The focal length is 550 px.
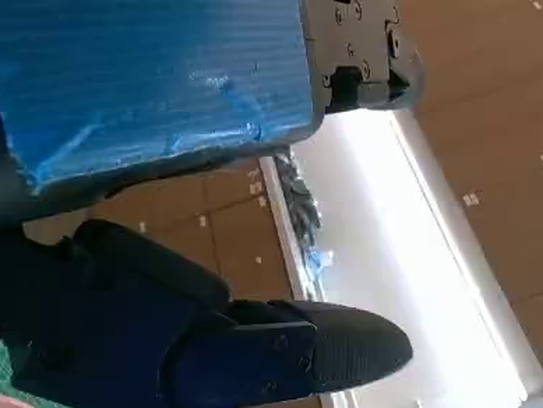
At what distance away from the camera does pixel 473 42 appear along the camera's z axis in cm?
269.4

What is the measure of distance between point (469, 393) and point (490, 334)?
10.22 inches

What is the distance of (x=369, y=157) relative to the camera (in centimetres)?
277.5

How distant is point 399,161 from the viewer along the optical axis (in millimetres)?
2692

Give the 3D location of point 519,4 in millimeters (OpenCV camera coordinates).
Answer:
(1272, -1020, 2765)

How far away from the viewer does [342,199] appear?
2687 mm

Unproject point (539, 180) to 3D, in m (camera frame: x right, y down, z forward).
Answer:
(1.076, -0.096, 2.116)

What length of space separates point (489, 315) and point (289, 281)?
2.433ft

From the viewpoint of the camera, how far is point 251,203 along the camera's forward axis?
230.4 centimetres

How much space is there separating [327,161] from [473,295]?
3.716 ft

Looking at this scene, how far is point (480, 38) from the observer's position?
2698mm

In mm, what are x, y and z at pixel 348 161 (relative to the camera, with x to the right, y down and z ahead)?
(397, -216, 2813)

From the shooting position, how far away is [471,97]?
97.97 inches

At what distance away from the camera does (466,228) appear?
213.5cm

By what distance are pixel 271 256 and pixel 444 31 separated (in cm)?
156.3

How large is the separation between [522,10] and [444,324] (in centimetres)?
168.2

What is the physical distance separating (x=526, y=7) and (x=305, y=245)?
1658mm

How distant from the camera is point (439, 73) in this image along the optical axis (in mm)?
2641
